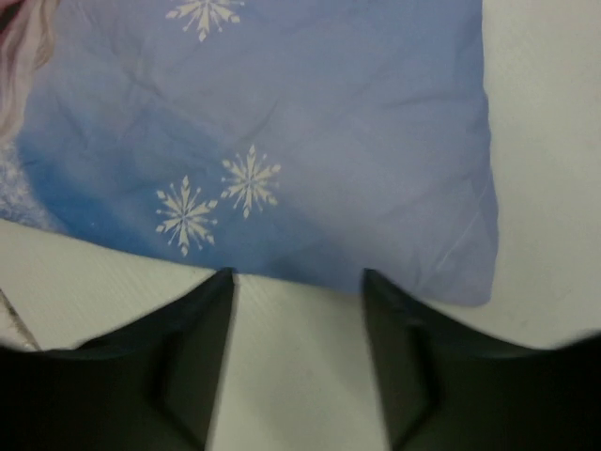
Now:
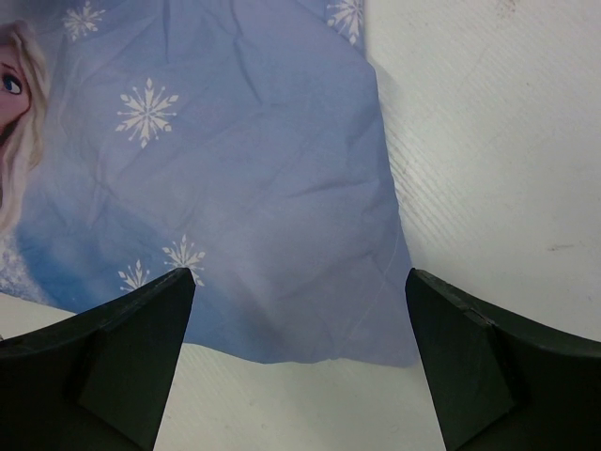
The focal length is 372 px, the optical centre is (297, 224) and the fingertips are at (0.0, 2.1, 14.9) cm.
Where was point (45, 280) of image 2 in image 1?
[54, 201]
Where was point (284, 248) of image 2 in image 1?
[375, 164]
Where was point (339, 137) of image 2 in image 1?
[445, 44]
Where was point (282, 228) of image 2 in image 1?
[375, 142]
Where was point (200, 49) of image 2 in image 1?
out of view
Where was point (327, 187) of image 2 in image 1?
[430, 99]
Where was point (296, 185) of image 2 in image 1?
[396, 93]
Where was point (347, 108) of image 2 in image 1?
[459, 11]
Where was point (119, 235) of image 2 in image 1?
[163, 145]
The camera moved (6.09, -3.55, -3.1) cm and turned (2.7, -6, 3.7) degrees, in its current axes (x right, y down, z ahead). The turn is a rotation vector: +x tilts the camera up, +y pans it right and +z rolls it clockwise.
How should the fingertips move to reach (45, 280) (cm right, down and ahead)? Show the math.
Same point in image 1: (54, 201)
Lens distortion: small
With the camera's turn undone = (54, 201) rotated by (-2.7, 6, -3.7) degrees = (106, 233)
Disparity in x = 106 − 45 = 61 px
Pixels from centre = 106 − 297 = -191 px
Depth = (focal length × move right − pixels from centre × move ahead) ÷ disparity = (372 × 6.09 − (-191) × (-3.1)) ÷ 61 = (2265.48 − 592.1) ÷ 61 = 1673.38 ÷ 61 = 27.4 cm
Right of the camera ≈ -18.8 cm
Down from the camera ≈ 4.2 cm
Offset = (right, down, depth) − fingertips = (-18.8, 4.2, 27.4) − (0.0, 2.1, 14.9) = (-18.8, 2.1, 12.5) cm
Between the fingers? no
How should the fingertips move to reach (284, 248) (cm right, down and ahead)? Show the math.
Same point in image 1: (375, 164)
Lens distortion: small
With the camera's turn undone = (375, 164) rotated by (-2.7, 6, -3.7) degrees = (412, 174)
Disparity in x = 412 − 284 = 128 px
Pixels from centre = 412 − 297 = 115 px
Depth = (focal length × move right − pixels from centre × move ahead) ÷ disparity = (372 × 6.09 − 115 × (-3.1)) ÷ 128 = (2265.48 − (-356.5)) ÷ 128 = 2621.98 ÷ 128 = 20.5 cm
Right of the camera = (x − centre x) × depth ÷ focal length = (284 − 297) × 20.5 ÷ 372 = -0.7 cm
Down from the camera = (y − centre y) × depth ÷ focal length = (248 − 224) × 20.5 ÷ 372 = 1.3 cm
Offset = (right, down, depth) − fingertips = (-0.7, 1.3, 20.5) − (0.0, 2.1, 14.9) = (-0.7, -0.8, 5.6) cm
Between the fingers? no
